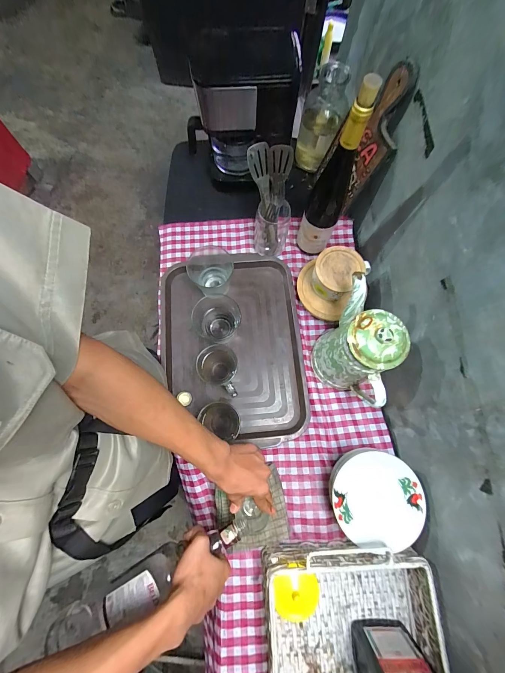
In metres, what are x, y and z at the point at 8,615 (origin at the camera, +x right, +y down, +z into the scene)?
(-0.203, 0.232, 0.226)

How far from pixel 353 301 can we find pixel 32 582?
1.772ft

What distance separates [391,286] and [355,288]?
14.0 cm

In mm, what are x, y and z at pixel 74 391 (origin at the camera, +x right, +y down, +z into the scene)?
(-165, 51, 252)

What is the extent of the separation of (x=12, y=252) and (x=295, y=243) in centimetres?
59.2

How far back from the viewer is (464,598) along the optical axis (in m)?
0.390

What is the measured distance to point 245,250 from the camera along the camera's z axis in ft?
2.219

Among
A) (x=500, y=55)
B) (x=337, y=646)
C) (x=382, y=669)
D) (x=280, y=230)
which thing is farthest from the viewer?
(x=280, y=230)

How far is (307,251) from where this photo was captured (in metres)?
0.653

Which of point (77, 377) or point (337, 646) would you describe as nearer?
point (77, 377)

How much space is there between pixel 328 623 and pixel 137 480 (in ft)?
1.352

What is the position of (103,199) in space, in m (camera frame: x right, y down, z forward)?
(-0.787, -0.724, 1.439)

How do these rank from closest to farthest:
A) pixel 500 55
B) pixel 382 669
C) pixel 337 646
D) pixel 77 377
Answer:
1. pixel 77 377
2. pixel 500 55
3. pixel 382 669
4. pixel 337 646

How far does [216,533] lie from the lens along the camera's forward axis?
1.416 feet

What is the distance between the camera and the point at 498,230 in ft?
1.067

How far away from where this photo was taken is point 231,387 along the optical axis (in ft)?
1.635

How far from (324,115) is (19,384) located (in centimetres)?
78.6

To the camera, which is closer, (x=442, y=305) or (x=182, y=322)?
(x=442, y=305)

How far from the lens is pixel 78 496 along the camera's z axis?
1.031 feet

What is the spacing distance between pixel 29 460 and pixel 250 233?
60.5cm

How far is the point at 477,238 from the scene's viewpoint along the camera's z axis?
35.6 cm

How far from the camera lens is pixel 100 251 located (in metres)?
1.402

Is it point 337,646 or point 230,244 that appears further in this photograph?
point 230,244
